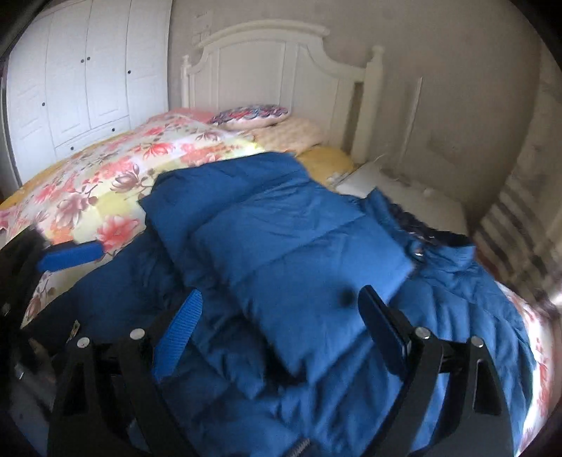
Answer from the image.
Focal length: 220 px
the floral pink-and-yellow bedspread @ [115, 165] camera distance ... 31 cm
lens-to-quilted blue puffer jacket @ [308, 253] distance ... 13 cm
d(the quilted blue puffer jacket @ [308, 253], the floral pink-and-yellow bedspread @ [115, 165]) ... 39 cm
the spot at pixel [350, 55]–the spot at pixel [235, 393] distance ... 114 cm
